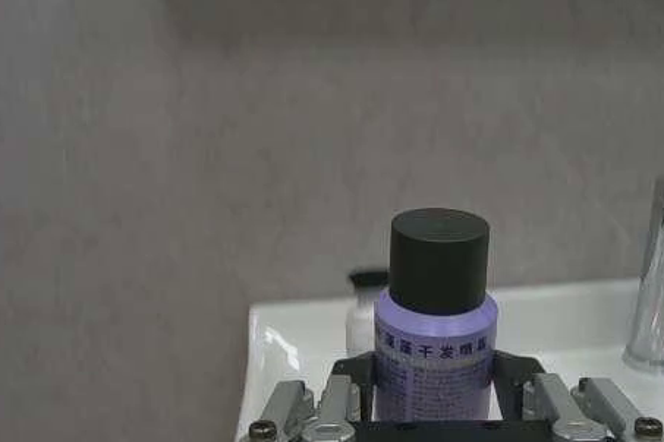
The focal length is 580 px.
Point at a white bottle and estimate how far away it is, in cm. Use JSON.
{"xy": [368, 283], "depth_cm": 37.3}
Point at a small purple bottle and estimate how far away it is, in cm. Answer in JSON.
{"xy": [437, 312], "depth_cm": 18.5}
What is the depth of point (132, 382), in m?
0.546
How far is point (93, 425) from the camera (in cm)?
54.8
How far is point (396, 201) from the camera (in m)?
0.552
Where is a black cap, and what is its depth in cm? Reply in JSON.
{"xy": [437, 245], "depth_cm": 17.8}
